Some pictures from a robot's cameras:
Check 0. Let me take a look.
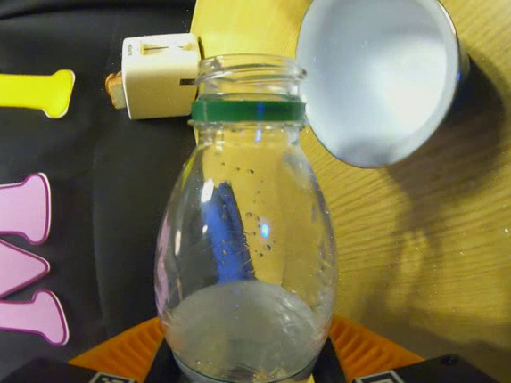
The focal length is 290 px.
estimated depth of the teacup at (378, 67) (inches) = 3.9
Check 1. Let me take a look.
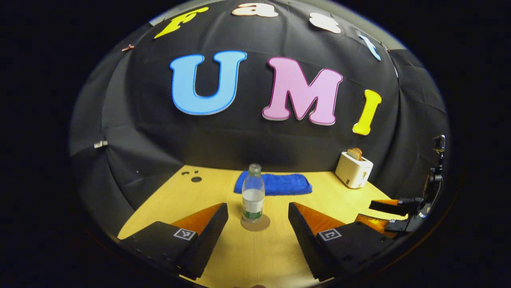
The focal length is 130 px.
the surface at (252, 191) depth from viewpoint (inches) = 9.6
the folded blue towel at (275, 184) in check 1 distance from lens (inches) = 19.2
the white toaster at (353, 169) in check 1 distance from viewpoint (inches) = 18.5
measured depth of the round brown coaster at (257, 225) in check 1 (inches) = 11.9
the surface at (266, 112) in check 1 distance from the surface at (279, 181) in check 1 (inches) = 12.5
